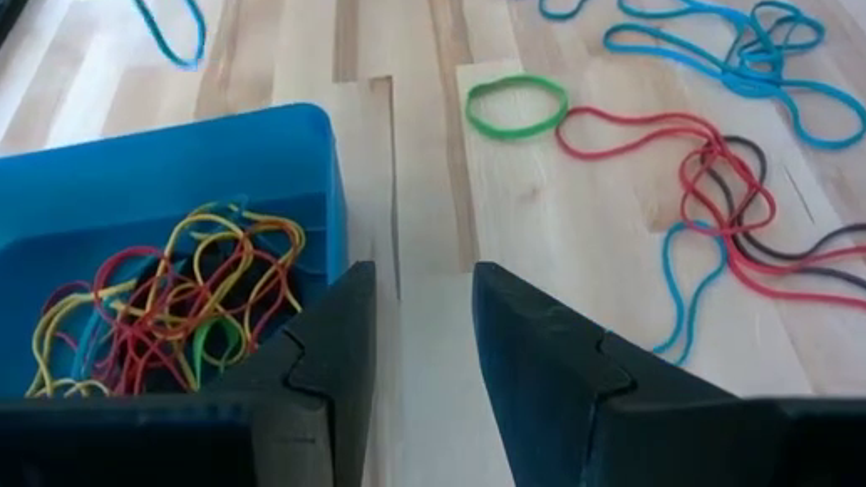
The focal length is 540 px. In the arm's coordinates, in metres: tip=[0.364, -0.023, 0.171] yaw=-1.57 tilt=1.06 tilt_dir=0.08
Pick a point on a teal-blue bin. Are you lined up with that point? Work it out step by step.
Teal-blue bin: at (0, 228)
Spot straight below the gripper: (460, 475)
Offset right in the picture ≈ -0.275 m
Offset up in the picture ≈ 0.147 m
Picture right, in the arm's axes = (cos(yaw), sin(yaw)) = (cos(-1.57), sin(-1.57)) = (0.001, -1.000)
Picture up, in the arm's axes = (-sin(yaw), cos(yaw)) = (1.000, 0.001)
Move = offset right · picture right + offset up · picture up = -0.275 · (0.001, -1.000) + 0.147 · (1.000, 0.001) = (0.147, 0.275) m
New position = tip + move = (0.364, -0.023) + (0.147, 0.275) = (0.511, 0.252) m
Length of the move = √(0.147² + 0.275²) = 0.312 m
Lined up (within 0.02 m)? 0.312 ≥ 0.02, so no
